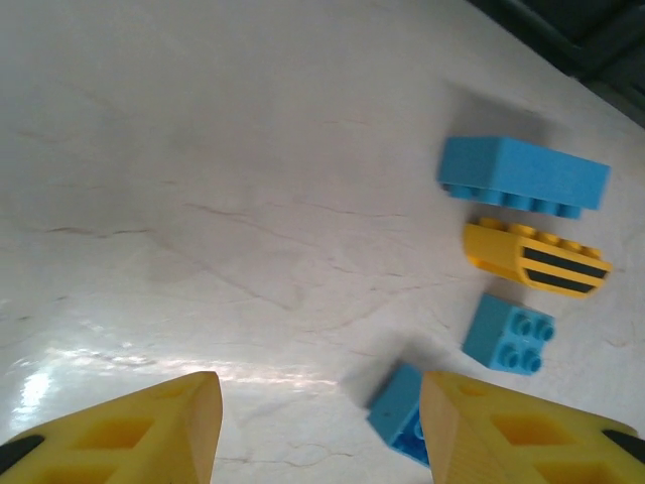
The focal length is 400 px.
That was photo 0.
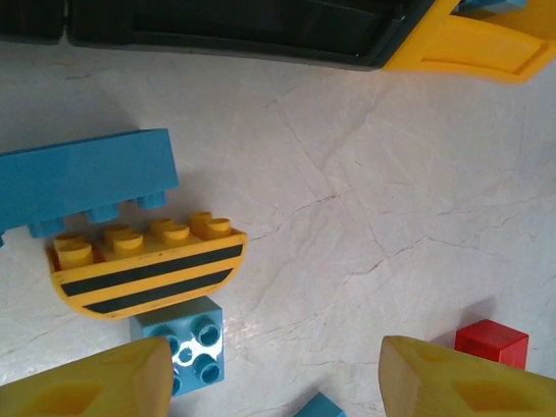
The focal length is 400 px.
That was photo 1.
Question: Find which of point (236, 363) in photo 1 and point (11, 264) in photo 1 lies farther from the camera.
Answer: Point (236, 363) in photo 1.

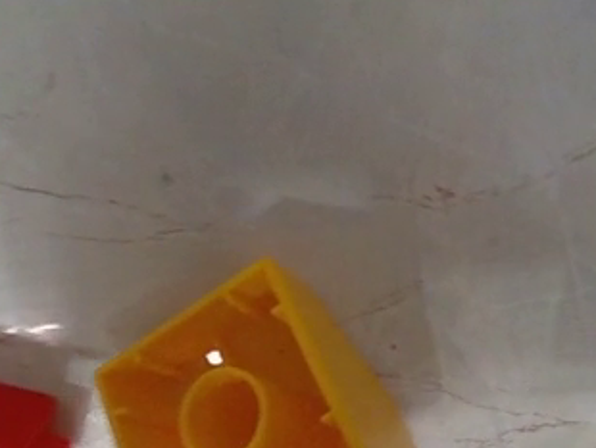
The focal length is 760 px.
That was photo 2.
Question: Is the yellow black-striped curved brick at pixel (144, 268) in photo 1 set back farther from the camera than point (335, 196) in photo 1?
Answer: No.

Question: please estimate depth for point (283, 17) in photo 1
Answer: 131 millimetres.

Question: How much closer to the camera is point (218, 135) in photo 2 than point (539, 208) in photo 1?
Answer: 227 millimetres.

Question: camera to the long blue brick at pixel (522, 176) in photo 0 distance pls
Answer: 146 millimetres.

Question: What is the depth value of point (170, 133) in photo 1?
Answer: 155 millimetres.

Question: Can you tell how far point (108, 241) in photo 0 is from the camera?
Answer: 126 millimetres.

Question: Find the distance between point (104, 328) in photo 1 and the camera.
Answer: 152 millimetres.

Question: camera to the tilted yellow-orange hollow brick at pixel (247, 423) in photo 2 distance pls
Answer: 102 millimetres.

